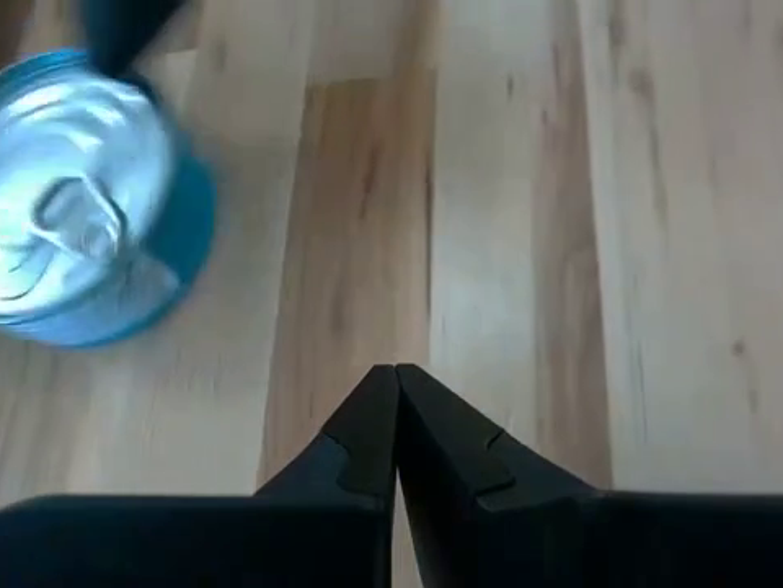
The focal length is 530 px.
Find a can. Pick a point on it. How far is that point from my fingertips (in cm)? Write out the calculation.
Where the fingertips would meet: at (399, 391), depth ≈ 11.0 cm
Can: at (51, 214), depth ≈ 13.9 cm
Forward = object depth − fingertip depth = 13.9 − 11.0 = 2.9 cm
Right of the fingertips ≈ -8.9 cm
Down from the fingertips ≈ -4.1 cm
Distance = √(forward² + right² + down²) = √(2.9² + (-8.9)² + (-4.1)²) = 10.2 cm
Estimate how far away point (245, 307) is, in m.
0.16
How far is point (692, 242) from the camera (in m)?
0.14
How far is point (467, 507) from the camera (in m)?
0.06
